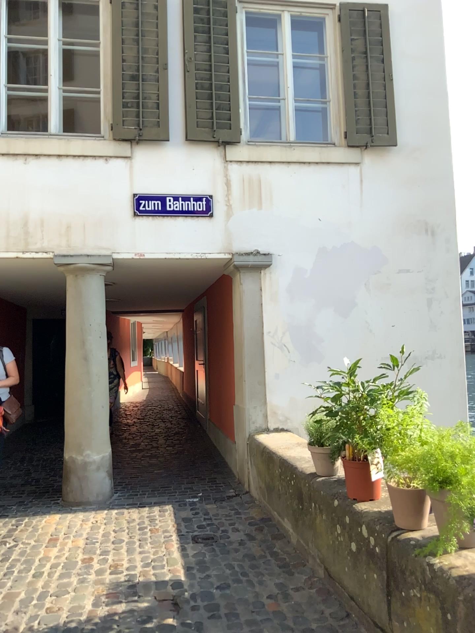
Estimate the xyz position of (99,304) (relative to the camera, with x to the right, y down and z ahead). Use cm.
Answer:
(-129, -10, 489)

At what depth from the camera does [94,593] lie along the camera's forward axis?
304 cm

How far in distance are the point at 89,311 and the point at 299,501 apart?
2539mm

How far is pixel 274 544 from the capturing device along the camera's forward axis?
364 centimetres

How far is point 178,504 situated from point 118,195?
2.85 m

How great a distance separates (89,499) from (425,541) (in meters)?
3.33

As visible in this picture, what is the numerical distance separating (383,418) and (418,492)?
378 millimetres

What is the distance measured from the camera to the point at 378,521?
2490mm

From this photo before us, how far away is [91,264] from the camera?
15.7ft

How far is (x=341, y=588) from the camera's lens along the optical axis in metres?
2.88

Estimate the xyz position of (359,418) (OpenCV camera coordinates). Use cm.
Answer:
(65, 56, 283)

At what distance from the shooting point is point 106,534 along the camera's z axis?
392 cm

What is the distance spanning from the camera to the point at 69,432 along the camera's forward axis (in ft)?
15.7

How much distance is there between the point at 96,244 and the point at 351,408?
2.99 m

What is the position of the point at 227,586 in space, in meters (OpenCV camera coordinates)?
(-0.06, 1.60, 3.10)

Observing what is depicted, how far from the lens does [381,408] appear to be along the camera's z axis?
2607 millimetres

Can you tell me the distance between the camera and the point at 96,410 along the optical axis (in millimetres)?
4785

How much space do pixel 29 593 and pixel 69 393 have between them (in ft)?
6.62
